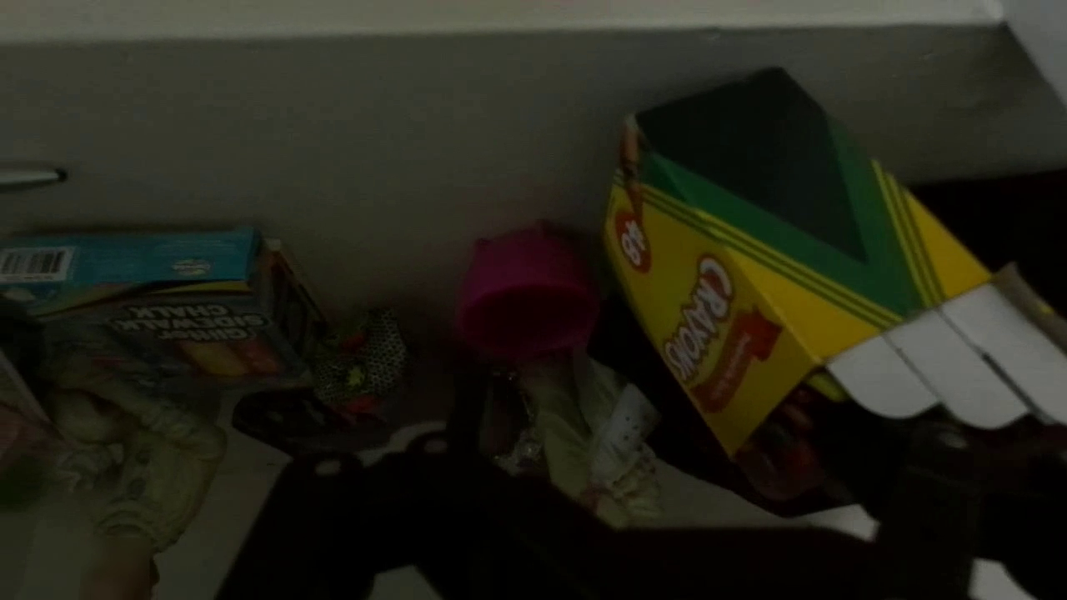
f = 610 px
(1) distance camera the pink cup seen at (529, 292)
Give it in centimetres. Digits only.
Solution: 25
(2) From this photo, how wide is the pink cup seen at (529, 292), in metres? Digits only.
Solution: 0.05
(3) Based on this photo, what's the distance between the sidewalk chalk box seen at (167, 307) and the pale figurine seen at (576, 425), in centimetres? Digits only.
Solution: 18
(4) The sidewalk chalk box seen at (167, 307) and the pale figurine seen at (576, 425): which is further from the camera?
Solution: pale figurine
